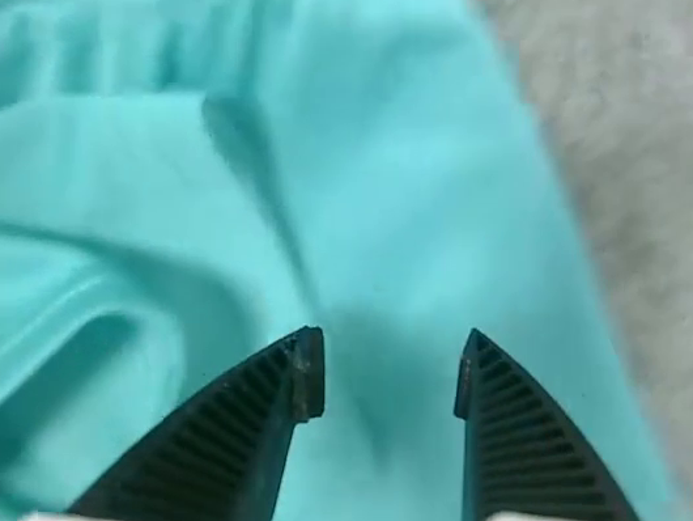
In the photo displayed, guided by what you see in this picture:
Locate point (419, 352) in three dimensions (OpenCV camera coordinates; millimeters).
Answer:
(19, 25, 157)

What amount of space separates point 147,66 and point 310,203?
48mm

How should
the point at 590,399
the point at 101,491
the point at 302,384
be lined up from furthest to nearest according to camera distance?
the point at 590,399 → the point at 302,384 → the point at 101,491

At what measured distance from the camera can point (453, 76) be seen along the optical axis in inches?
5.48

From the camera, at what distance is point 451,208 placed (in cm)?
14.7

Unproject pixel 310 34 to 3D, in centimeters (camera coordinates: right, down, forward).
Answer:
(-0.8, -5.1, 13.3)

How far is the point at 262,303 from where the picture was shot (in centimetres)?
14.4

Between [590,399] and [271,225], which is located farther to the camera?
[590,399]

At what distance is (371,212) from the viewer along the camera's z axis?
0.478 feet

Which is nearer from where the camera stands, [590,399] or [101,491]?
[101,491]

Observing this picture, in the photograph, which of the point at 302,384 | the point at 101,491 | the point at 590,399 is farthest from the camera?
the point at 590,399

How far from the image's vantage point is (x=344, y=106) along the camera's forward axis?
0.452 feet

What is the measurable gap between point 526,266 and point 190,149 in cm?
8.9

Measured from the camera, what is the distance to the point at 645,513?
180 millimetres

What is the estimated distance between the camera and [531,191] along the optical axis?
0.149 metres

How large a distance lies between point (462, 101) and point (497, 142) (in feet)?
0.045

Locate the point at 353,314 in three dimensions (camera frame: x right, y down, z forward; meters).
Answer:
(0.002, 0.014, 0.152)

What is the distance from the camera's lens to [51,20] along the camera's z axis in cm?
12.7

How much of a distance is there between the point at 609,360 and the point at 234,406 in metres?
0.111

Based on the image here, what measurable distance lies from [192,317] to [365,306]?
0.043m

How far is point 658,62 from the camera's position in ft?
0.476

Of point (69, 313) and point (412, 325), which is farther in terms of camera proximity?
point (412, 325)

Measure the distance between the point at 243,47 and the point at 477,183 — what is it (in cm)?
6.4
